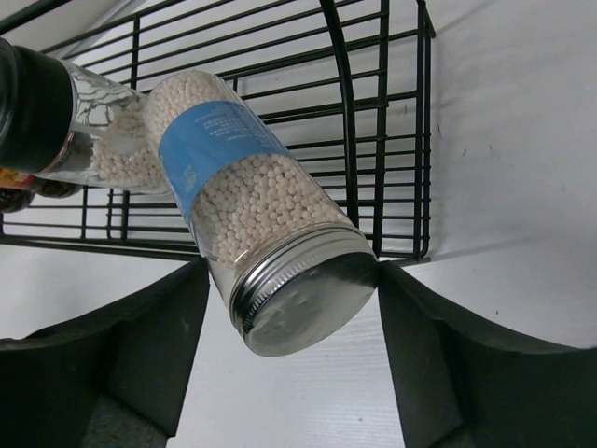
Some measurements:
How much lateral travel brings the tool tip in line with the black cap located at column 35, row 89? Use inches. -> left 4.7 in
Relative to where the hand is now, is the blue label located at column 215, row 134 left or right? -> left
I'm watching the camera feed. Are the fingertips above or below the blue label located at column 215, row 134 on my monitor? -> below
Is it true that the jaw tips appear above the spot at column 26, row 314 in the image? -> yes
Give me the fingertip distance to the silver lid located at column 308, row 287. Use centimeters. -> 2.9 cm
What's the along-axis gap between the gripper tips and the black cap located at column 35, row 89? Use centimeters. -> 7.1 cm
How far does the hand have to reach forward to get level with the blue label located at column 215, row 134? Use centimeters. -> 4.8 cm
